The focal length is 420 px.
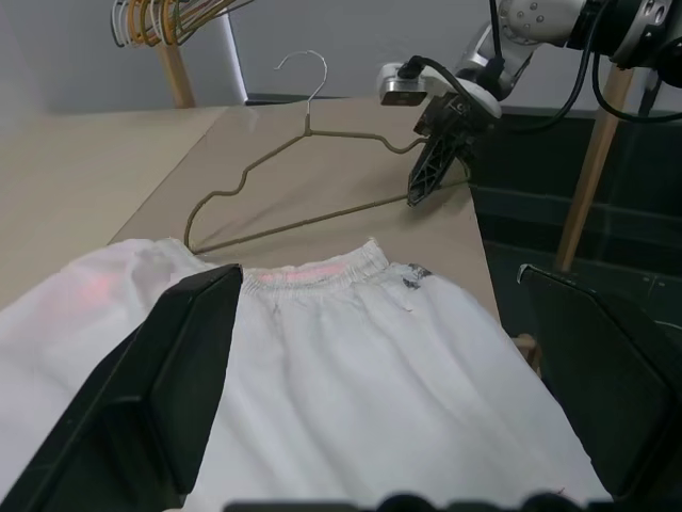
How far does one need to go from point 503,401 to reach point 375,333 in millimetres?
93

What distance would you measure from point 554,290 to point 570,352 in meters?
0.01

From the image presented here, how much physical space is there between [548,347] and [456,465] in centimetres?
15.9

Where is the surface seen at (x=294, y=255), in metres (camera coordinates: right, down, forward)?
(-0.041, -0.003, 0.398)

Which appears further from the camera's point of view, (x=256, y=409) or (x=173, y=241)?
(x=173, y=241)

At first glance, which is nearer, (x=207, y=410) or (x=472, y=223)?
(x=207, y=410)

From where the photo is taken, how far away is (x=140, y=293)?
1.098 feet

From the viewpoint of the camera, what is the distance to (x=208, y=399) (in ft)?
0.27

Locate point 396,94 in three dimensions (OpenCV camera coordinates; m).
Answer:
(0.055, -0.151, 0.385)

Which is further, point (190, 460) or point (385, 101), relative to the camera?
point (385, 101)

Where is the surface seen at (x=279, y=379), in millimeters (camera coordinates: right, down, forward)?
(-38, 79, 274)

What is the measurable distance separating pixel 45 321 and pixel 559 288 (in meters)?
0.39

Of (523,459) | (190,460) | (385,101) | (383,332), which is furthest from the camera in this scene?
(385,101)

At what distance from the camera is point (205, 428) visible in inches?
3.13

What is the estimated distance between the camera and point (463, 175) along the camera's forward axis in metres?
0.47

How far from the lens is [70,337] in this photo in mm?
331

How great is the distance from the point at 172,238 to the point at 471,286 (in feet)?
0.98

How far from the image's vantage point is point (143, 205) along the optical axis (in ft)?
1.63

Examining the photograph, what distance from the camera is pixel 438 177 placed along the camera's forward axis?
0.40m

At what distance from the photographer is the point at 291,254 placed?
0.40m

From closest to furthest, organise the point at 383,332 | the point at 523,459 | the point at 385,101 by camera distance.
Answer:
1. the point at 523,459
2. the point at 383,332
3. the point at 385,101

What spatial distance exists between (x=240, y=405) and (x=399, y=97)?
0.30 meters

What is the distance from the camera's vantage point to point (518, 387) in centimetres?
24.7
